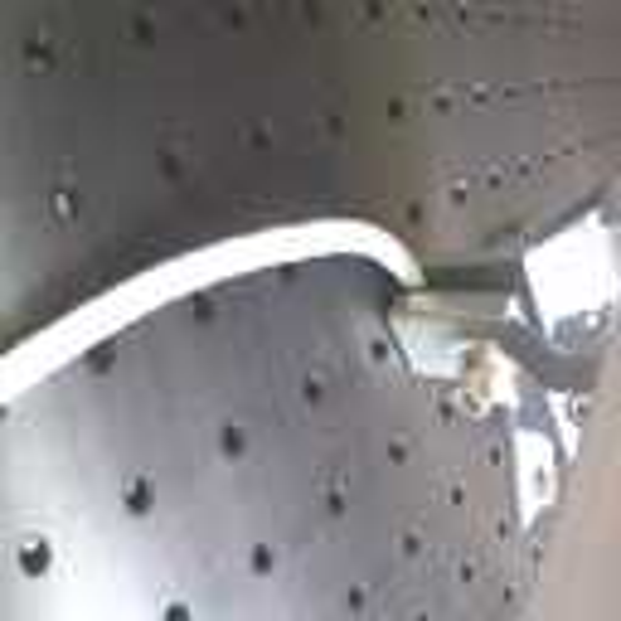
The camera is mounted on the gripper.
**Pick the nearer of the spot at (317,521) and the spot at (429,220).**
the spot at (317,521)

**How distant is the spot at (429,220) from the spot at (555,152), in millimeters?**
102 millimetres

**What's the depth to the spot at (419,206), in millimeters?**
156 millimetres

